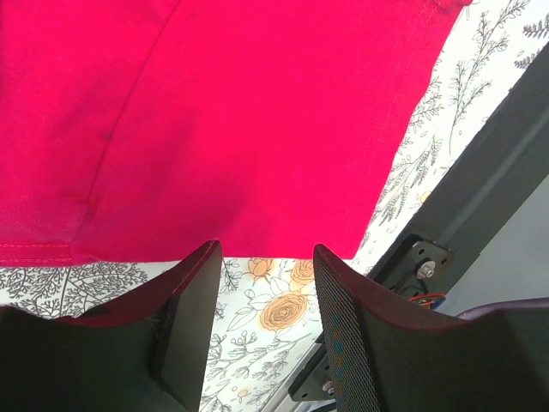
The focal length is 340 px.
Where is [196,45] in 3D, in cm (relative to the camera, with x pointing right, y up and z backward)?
(-2.9, 6.8, -13.8)

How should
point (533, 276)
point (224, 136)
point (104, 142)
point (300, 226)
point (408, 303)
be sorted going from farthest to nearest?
point (533, 276)
point (300, 226)
point (224, 136)
point (104, 142)
point (408, 303)

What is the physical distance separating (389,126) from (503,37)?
0.088 metres

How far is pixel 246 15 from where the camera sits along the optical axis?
0.140 metres

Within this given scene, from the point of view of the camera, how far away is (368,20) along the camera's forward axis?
0.528 ft

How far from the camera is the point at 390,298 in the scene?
8.5 centimetres

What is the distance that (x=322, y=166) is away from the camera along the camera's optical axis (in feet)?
0.645

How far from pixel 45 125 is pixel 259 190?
0.103 m

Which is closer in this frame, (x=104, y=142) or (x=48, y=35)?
(x=48, y=35)

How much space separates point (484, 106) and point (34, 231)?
274 millimetres

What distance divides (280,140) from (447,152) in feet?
0.433

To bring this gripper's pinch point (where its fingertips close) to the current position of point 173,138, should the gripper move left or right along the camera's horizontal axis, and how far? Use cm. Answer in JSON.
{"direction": "left", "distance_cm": 4.2}

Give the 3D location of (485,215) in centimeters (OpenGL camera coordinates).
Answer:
(19.5, -0.6, -29.7)

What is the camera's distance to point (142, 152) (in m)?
0.150

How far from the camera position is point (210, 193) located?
6.94 inches

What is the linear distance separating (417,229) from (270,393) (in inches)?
7.82

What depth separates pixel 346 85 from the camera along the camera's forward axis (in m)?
0.175

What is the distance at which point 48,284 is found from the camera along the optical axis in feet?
0.554

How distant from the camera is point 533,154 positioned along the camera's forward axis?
278 mm

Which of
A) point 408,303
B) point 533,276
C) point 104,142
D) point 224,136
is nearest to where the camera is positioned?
point 408,303

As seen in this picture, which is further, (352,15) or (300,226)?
(300,226)

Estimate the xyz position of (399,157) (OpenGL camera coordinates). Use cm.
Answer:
(8.6, 3.4, -21.8)

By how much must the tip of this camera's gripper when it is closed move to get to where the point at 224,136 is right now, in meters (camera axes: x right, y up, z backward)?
(-0.020, 0.053, -0.014)

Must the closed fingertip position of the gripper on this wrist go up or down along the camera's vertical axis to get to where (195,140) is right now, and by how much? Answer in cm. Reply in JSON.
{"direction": "up", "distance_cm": 5.0}

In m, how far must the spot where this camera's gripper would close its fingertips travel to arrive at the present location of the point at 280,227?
0.059

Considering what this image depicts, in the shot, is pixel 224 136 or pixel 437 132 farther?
pixel 437 132

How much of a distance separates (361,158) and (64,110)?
156mm
